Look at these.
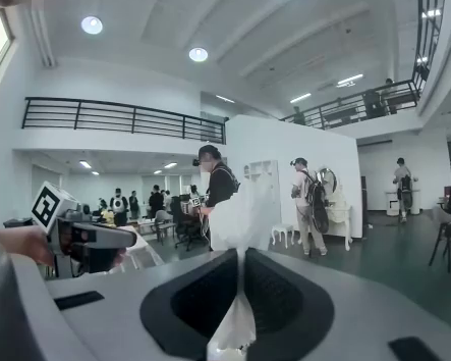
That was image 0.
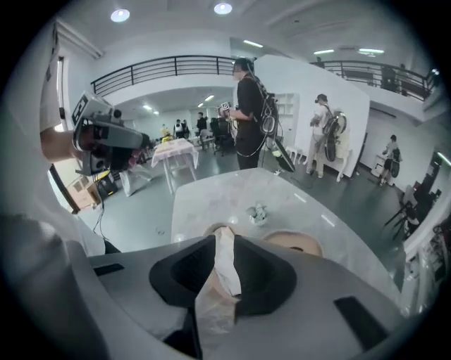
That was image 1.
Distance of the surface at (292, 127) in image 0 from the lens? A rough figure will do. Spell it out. three hundred twenty centimetres
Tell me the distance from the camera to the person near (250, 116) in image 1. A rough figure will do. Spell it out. eighty-two centimetres
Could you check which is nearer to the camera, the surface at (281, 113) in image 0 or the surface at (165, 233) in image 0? the surface at (165, 233) in image 0
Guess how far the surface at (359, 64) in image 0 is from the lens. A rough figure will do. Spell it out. three hundred sixty-eight centimetres
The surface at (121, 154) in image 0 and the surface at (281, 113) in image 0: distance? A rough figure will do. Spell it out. seven hundred six centimetres
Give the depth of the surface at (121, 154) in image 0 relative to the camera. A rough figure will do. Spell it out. three hundred sixty-eight centimetres
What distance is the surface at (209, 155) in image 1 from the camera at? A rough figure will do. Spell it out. three hundred thirty centimetres
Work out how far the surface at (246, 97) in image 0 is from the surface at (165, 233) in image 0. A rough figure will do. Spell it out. five hundred seventy-seven centimetres
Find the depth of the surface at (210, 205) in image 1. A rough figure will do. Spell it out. forty-seven centimetres
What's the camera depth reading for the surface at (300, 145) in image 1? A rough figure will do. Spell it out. two hundred sixty-eight centimetres
